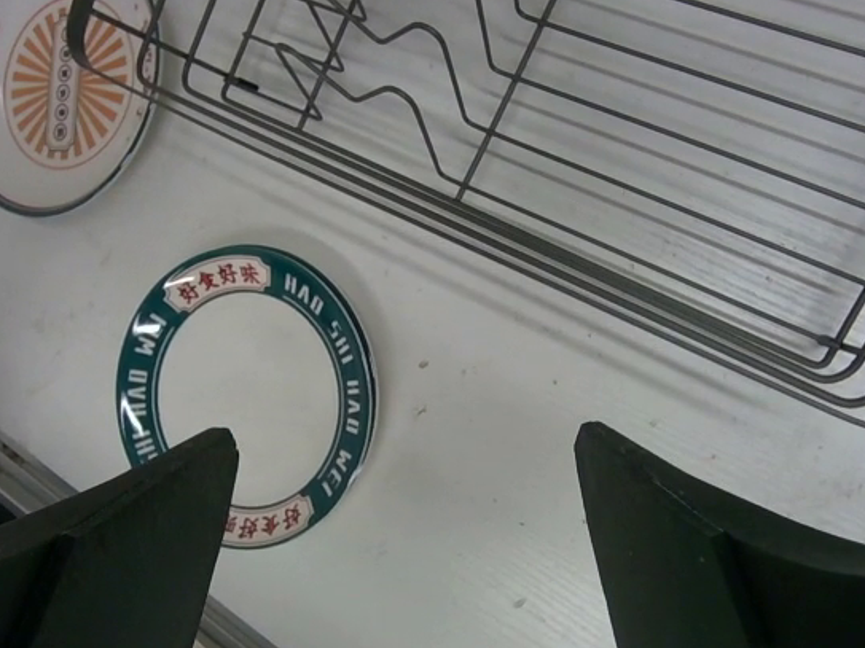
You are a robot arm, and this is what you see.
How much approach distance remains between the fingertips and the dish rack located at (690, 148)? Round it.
8 inches in the pointing direction.

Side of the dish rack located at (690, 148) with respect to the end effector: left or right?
Right, that's it.

